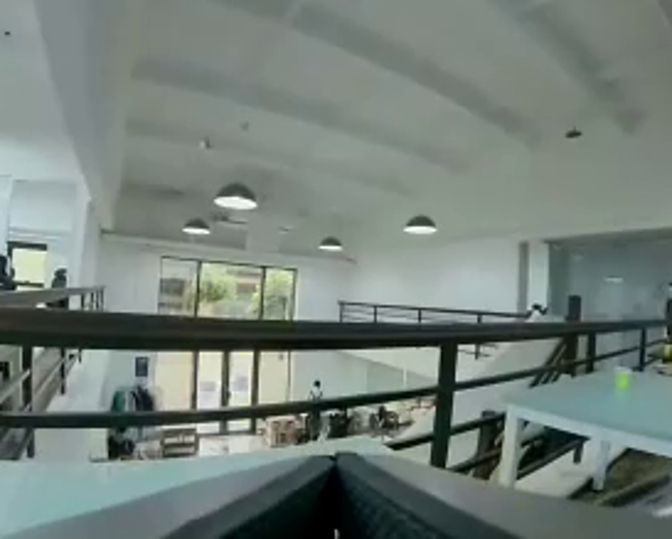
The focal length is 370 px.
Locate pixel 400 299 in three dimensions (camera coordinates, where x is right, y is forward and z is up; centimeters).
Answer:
(105.3, 602.2, -48.4)

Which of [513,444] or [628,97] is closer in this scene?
[513,444]

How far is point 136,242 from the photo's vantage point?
5452 millimetres

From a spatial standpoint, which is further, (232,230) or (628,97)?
(232,230)

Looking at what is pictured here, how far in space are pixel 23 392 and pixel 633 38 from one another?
530.3 centimetres

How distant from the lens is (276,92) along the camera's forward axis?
165.42 inches

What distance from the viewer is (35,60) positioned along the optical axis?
3082 millimetres

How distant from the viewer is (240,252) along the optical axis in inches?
233.19

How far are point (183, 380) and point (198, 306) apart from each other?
176.5 cm

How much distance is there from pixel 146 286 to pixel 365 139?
400.5cm

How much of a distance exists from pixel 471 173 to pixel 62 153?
595.2 centimetres

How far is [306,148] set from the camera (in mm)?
5410

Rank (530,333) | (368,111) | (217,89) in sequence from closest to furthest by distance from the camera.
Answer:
(530,333) < (217,89) < (368,111)

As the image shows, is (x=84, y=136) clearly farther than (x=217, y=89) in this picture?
No

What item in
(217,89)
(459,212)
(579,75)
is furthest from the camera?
(459,212)

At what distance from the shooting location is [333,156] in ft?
18.458

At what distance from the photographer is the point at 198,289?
5677 mm

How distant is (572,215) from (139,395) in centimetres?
758.2

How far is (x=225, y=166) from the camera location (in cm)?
573.3

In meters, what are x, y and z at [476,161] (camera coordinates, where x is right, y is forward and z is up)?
(2.289, 5.736, 1.779)

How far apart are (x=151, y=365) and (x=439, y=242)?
5.535 metres

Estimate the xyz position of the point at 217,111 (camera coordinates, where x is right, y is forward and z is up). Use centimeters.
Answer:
(-149.7, 440.6, 201.4)

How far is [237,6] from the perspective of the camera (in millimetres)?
2837
